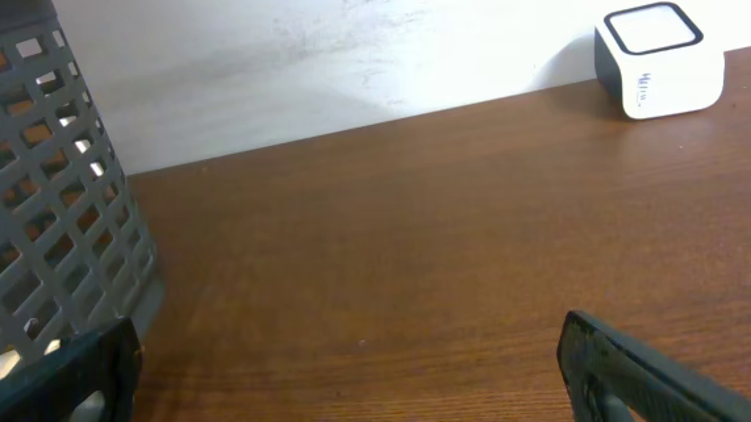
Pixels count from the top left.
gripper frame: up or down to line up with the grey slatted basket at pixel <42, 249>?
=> The gripper should go down.
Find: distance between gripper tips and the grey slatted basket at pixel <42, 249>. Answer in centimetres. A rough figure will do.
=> That's about 26 centimetres.
